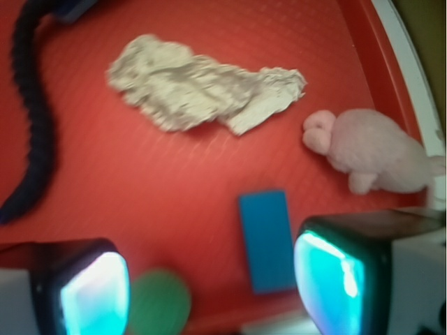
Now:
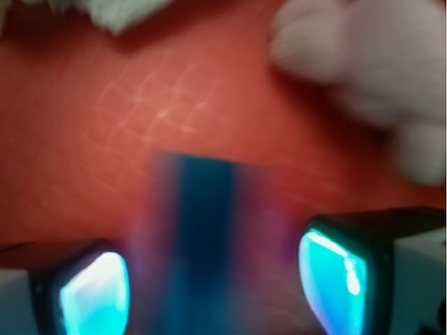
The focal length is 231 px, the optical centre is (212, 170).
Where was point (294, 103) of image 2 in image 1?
[311, 157]
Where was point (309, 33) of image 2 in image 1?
[317, 135]
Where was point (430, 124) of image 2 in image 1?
[361, 173]
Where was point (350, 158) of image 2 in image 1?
[338, 180]
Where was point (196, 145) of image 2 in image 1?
[269, 178]
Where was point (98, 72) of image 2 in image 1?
[227, 148]
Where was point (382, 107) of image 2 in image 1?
[343, 167]
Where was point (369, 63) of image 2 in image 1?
[338, 152]
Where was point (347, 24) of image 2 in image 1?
[332, 132]
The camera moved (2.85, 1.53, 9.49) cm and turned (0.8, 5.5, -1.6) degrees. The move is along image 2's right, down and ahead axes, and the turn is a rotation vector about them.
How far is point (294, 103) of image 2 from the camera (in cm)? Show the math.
Match in image 1: (311, 157)
Lens distortion: small
Corrected for the turn = (311, 157) rotated by (-0.8, -5.5, 1.6) degrees = (286, 163)
Shift in y = 163 − 103 = 60 px
Pixels from centre = 163 − 170 = -7 px
Depth = (focal length × move down − pixels from centre × move ahead) ÷ shift = (231 × 1.53 − (-7) × 9.49) ÷ 60 = (353.43 − (-66.43)) ÷ 60 = 419.86 ÷ 60 = 7.0 cm
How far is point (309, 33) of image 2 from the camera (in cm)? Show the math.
Match in image 1: (317, 135)
Lens distortion: too large to triangulate
Estimated depth ≈ 5.5 cm
